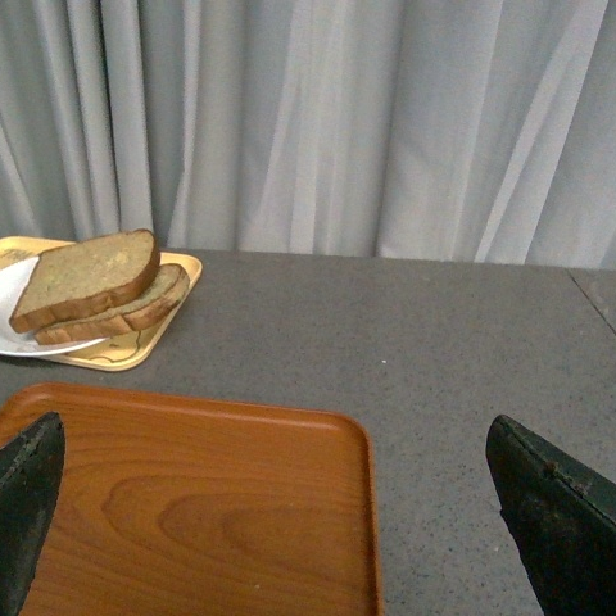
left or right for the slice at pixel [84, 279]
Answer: left
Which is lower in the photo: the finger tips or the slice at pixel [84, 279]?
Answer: the finger tips
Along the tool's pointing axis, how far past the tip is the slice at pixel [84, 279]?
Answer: approx. 0.363 m
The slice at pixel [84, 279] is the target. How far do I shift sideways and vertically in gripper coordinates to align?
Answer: left: 0.152 m; down: 0.146 m
